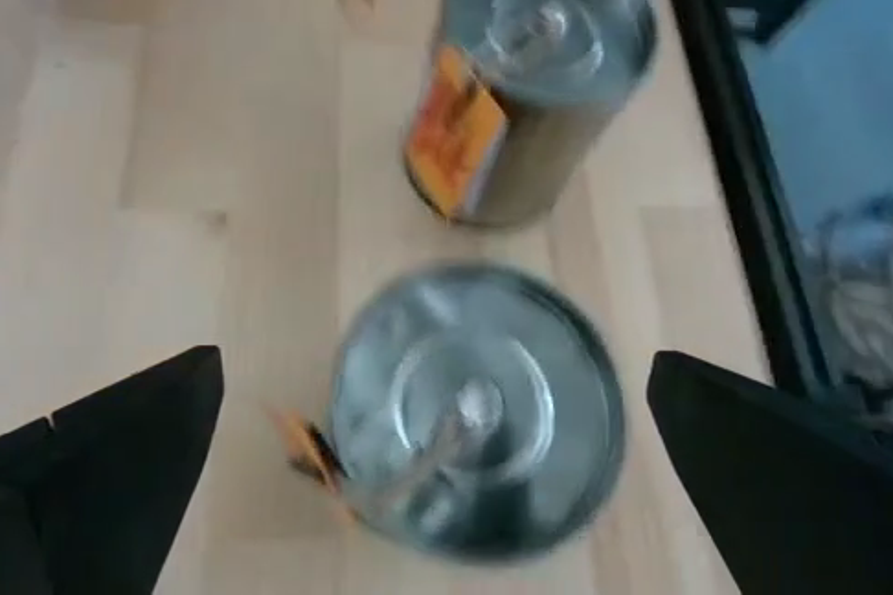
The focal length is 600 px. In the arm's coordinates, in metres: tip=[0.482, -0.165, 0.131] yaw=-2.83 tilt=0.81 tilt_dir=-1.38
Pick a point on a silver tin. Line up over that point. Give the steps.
Silver tin: at (474, 401)
Where the gripper would land: (400, 419)
Offset right in the image: about 0.020 m
Offset up in the image: about 0.005 m
Image right, in the arm's axes = (cos(yaw), sin(yaw)) = (cos(-2.83), sin(-2.83)) = (-0.952, -0.307)
Image up, in the arm's axes = (-sin(yaw), cos(yaw)) = (0.307, -0.952)
Move = offset right * image right + offset up * image up = 0.020 * (-0.952, -0.307) + 0.005 * (0.307, -0.952) = (-0.018, -0.011) m
New position = tip + move = (0.482, -0.165) + (-0.018, -0.011) = (0.464, -0.176) m
Length of the move = sqrt((-0.018)^2 + (-0.011)^2) = 0.021 m
Lined up to begin with (within 0.02 m)? 0.021 >= 0.02, so no
